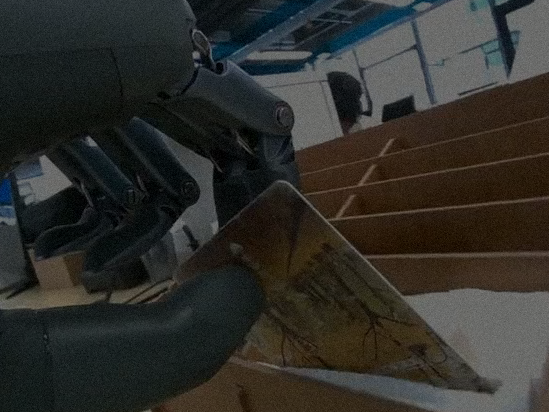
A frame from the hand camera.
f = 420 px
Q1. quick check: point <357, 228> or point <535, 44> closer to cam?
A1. Point <357, 228> is the nearer one.

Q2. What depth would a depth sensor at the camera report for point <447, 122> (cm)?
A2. Somewhere near 21.7 cm.

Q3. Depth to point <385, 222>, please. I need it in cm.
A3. It's 17.6 cm away.

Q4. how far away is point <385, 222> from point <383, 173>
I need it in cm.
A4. Close to 5.4 cm.

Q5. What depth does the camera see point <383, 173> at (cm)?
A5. Estimated at 22.3 cm.

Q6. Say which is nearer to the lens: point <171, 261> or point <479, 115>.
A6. The closer one is point <479, 115>.

